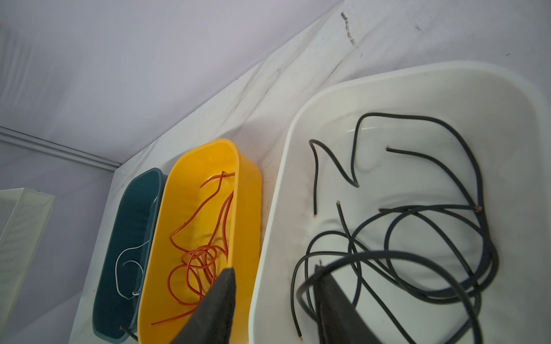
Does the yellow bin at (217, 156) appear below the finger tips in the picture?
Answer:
No
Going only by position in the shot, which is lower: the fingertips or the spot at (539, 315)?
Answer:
The spot at (539, 315)
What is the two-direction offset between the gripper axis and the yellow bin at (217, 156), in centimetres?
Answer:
Left by 8.2 cm, then down by 3.5 cm
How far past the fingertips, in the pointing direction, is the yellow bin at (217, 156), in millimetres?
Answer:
Approx. 214 mm
